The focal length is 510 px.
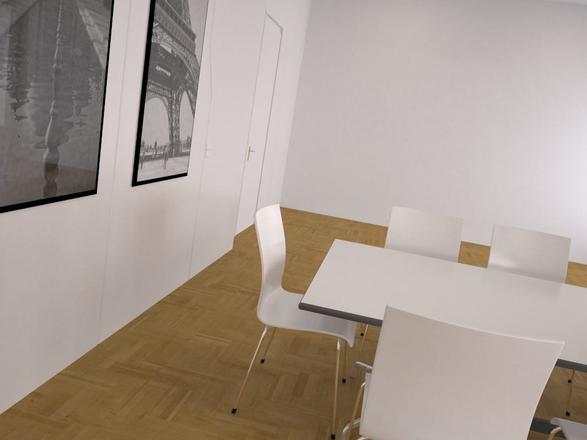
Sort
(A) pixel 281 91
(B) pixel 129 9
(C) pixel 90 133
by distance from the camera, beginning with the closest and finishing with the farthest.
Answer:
(C) pixel 90 133 < (B) pixel 129 9 < (A) pixel 281 91

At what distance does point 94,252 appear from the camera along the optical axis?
2.61 metres

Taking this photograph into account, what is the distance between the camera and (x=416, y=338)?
1424 millimetres

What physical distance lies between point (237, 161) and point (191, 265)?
119 cm

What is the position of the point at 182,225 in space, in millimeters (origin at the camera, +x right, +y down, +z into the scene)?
(-816, 118, 3722)

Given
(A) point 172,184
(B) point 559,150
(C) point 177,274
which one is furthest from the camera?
(B) point 559,150

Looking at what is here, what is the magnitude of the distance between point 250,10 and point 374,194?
160 inches

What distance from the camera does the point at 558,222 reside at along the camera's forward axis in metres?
7.33

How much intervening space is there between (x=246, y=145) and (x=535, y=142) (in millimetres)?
4508

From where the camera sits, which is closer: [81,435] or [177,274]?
[81,435]

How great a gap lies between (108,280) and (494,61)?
6351 mm

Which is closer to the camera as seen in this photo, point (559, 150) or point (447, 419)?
point (447, 419)

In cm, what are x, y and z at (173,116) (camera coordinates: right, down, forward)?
(-75, -59, 319)

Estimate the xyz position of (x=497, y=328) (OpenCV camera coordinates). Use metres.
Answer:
(0.79, 0.46, 1.97)

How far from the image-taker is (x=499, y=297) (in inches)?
94.1

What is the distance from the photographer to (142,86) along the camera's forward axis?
2.76 metres

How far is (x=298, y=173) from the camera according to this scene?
795 centimetres

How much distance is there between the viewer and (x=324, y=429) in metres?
2.37

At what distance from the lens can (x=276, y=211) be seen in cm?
269

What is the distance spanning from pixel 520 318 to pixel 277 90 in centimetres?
495

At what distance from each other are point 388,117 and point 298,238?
2643 mm

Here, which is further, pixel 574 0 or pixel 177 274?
pixel 574 0

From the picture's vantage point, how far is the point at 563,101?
7.10 metres
